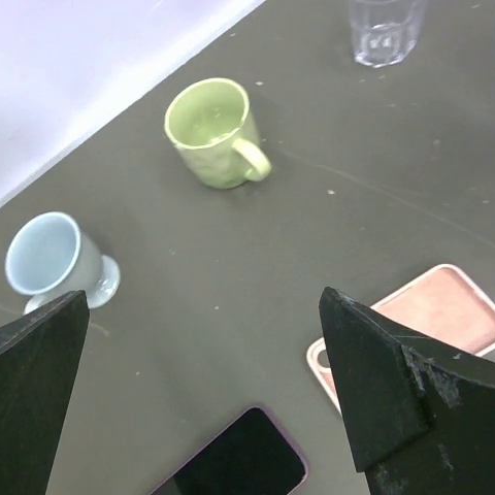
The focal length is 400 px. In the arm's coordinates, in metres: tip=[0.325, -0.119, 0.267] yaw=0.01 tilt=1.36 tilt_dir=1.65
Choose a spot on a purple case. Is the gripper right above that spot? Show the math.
Purple case: pixel (257, 406)
Where the gripper would land: (296, 390)
Error right in the image ≈ -0.036 m
Error up in the image ≈ -0.013 m
Image right, in the arm's axes = (cos(yaw), sin(yaw)) = (cos(0.01), sin(0.01)) = (1.000, 0.010)
Image up, in the arm's axes = (-sin(yaw), cos(yaw)) = (-0.010, 1.000)
Move = error right × image right + error up × image up = -0.036 × (1.000, 0.010) + (-0.013) × (-0.010, 1.000) = (-0.036, -0.013) m
New position = tip + move = (0.325, -0.119) + (-0.036, -0.013) = (0.289, -0.132) m
Length of the move = √((-0.036)² + (-0.013)²) = 0.038 m
Lined up (within 0.02 m)? 0.038 ≥ 0.02, so no
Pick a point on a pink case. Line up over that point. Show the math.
Pink case: pixel (442, 303)
Where the gripper would land: (296, 390)
Error right in the image ≈ 0.132 m
Error up in the image ≈ 0.064 m
Image right, in the arm's axes = (cos(yaw), sin(yaw)) = (cos(0.01), sin(0.01)) = (1.000, 0.010)
Image up, in the arm's axes = (-sin(yaw), cos(yaw)) = (-0.010, 1.000)
Move = error right × image right + error up × image up = 0.132 × (1.000, 0.010) + 0.064 × (-0.010, 1.000) = (0.131, 0.065) m
New position = tip + move = (0.325, -0.119) + (0.131, 0.065) = (0.456, -0.054) m
Length of the move = √(0.131² + 0.065²) = 0.146 m
Lined up before moving (within 0.02 m)? 0.146 ≥ 0.02, so no
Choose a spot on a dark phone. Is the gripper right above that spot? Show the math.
Dark phone: pixel (250, 459)
Where the gripper would land: (296, 390)
Error right in the image ≈ -0.044 m
Error up in the image ≈ -0.055 m
Image right, in the arm's axes = (cos(yaw), sin(yaw)) = (cos(0.01), sin(0.01)) = (1.000, 0.010)
Image up, in the arm's axes = (-sin(yaw), cos(yaw)) = (-0.010, 1.000)
Move = error right × image right + error up × image up = -0.044 × (1.000, 0.010) + (-0.055) × (-0.010, 1.000) = (-0.043, -0.055) m
New position = tip + move = (0.325, -0.119) + (-0.043, -0.055) = (0.282, -0.174) m
Length of the move = √((-0.043)² + (-0.055)²) = 0.070 m
Lined up (within 0.02 m)? 0.070 ≥ 0.02, so no
